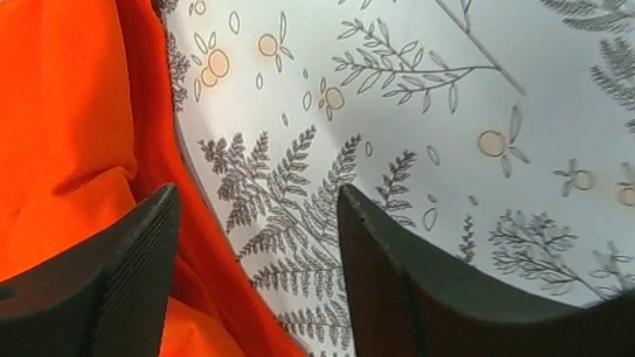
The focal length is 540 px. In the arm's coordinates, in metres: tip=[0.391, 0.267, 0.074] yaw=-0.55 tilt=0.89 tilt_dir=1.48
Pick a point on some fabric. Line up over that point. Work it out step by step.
Fabric: at (29, 133)
Spot straight below the gripper: (335, 164)
Gap right in the picture ≈ -0.136 m
Gap up in the picture ≈ 0.006 m
Picture right, in the arm's axes = (cos(yaw), sin(yaw)) = (cos(-0.55), sin(-0.55)) = (0.853, -0.523)
Picture up, in the arm's axes = (-sin(yaw), cos(yaw)) = (0.523, 0.853)
Move = gap right · picture right + gap up · picture up = -0.136 · (0.853, -0.523) + 0.006 · (0.523, 0.853) = (-0.113, 0.076) m
Goal = tip + move = (0.391, 0.267) + (-0.113, 0.076) = (0.278, 0.343) m
Distance to move = √((-0.113)² + 0.076²) = 0.136 m
Lined up before moving (within 0.02 m)? 0.136 ≥ 0.02, so no
